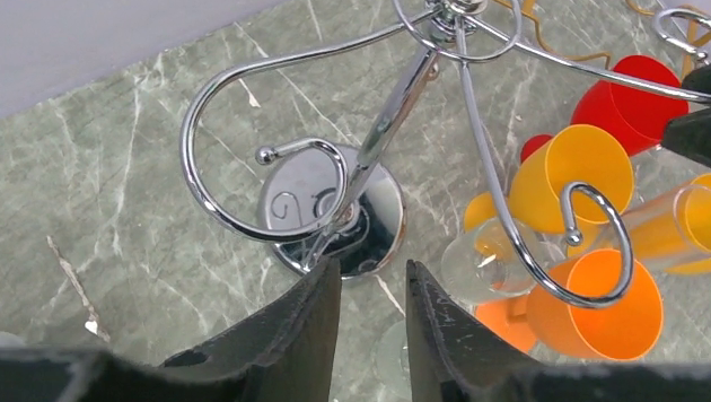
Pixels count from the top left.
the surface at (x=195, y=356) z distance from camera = 7.8 cm
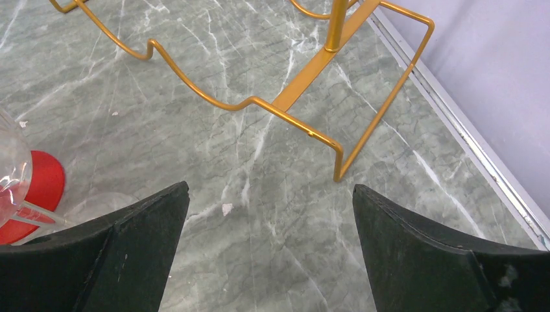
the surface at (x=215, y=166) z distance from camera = 22.1 cm
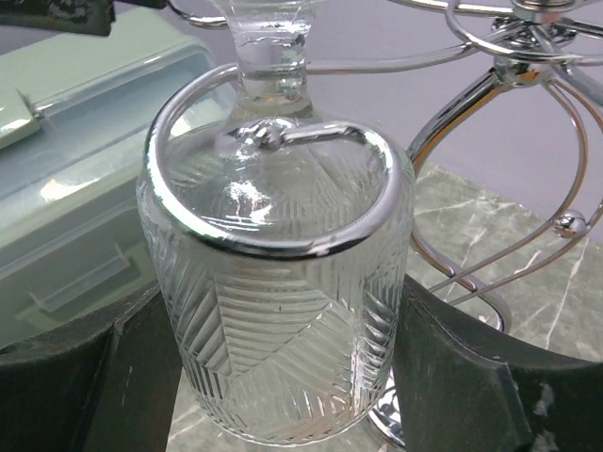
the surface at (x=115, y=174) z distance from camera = 34.0 cm
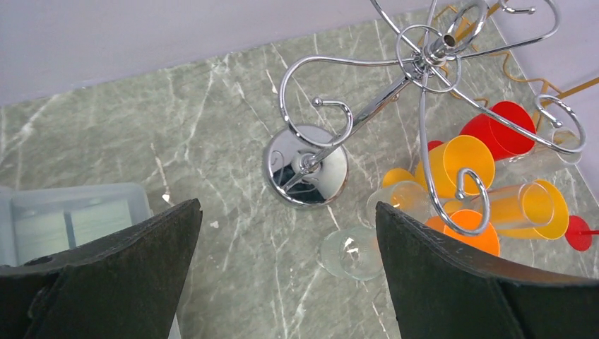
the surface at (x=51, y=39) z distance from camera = 37.5 cm
